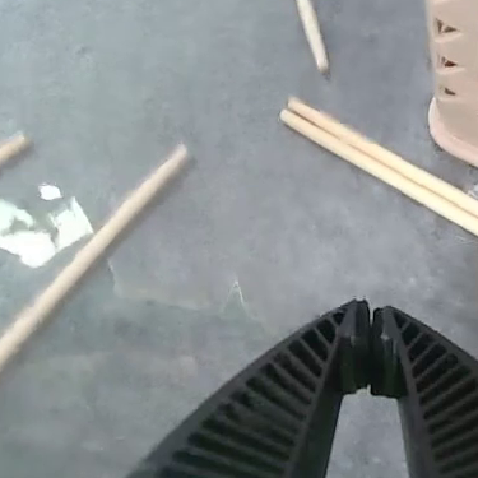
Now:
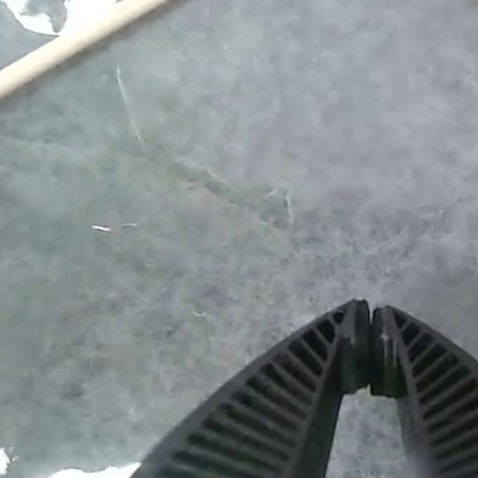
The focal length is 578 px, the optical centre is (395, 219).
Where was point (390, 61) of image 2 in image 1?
[283, 233]
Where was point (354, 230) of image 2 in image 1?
hidden
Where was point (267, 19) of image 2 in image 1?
[181, 239]
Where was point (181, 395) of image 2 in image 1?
out of view
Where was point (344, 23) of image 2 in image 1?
[240, 218]
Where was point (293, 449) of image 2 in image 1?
on the gripper
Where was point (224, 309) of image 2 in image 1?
out of view
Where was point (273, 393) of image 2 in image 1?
on the gripper
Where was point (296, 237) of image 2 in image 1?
hidden
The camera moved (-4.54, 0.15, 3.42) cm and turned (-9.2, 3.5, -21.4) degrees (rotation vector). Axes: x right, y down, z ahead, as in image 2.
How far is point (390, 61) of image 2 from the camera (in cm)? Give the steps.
Same point in image 1: (283, 233)
Lens distortion: small
Corrected for the turn = (283, 233) rotated by (9.2, -3.5, 21.4) degrees = (265, 91)
Parallax in x = 265 - 390 = -125 px
Pixels from centre = 265 - 395 = -130 px
Depth = (focal length * move right - pixels from centre * move ahead) / parallax = (578 * (-4.54) - (-130) * 3.42) / (-125) = (-2624.12 - (-444.6)) / (-125) = -2179.52 / (-125) = 17.4 cm
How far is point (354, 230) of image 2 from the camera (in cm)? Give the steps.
Same point in image 1: hidden, so can't triangulate
Estimated depth: about 16.3 cm
